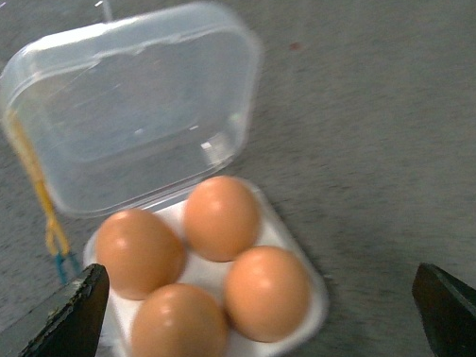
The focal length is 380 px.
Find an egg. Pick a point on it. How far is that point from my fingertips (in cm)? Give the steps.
Where the fingertips would meet: at (253, 275), depth ~ 10.0 cm
Egg: at (179, 325), depth ~ 14.9 cm
Forward = object depth - fingertip depth = 14.9 - 10.0 = 4.9 cm
Right of the fingertips ~ -2.5 cm
Down from the fingertips ~ 3.1 cm
Distance = sqrt(forward**2 + right**2 + down**2) = sqrt(4.9**2 + (-2.5)**2 + 3.1**2) = 6.3 cm
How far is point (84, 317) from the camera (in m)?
0.088
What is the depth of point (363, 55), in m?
0.374
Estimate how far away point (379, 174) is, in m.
0.276
